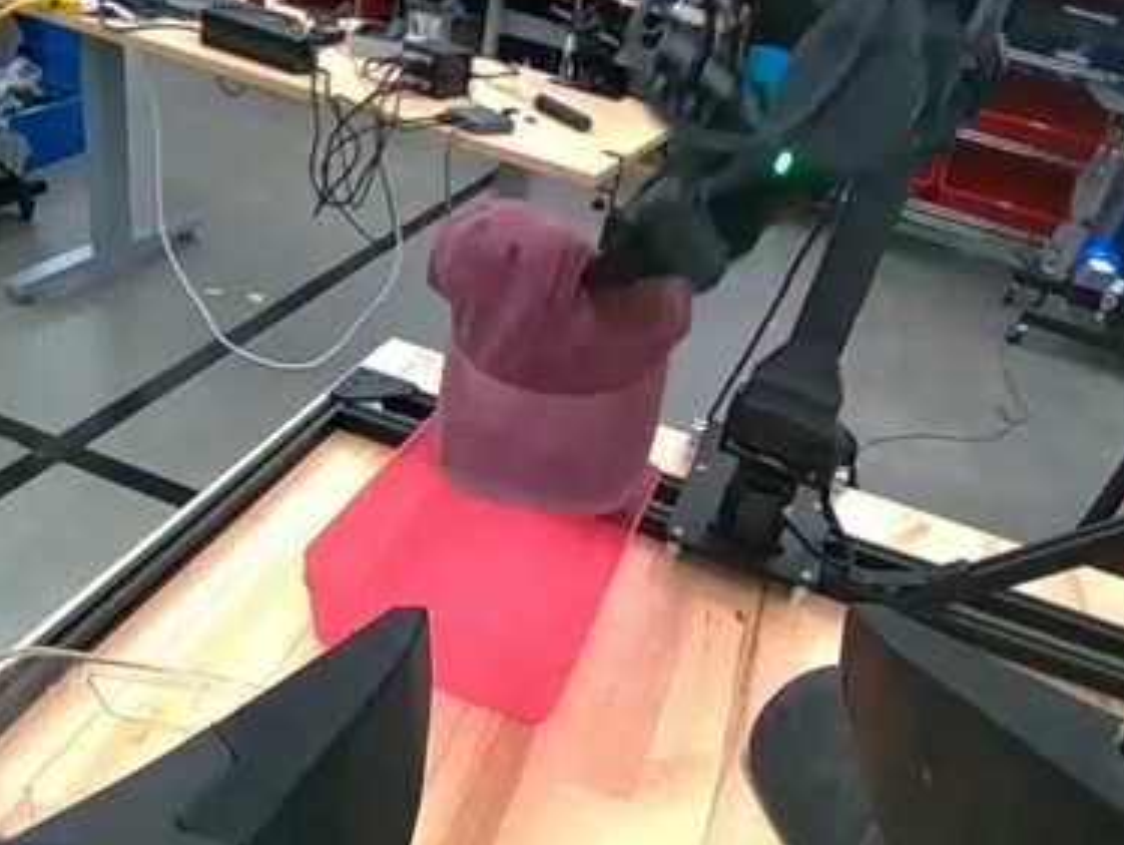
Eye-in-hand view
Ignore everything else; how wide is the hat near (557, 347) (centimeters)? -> 13.7 cm.
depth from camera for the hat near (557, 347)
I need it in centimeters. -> 58.9 cm.
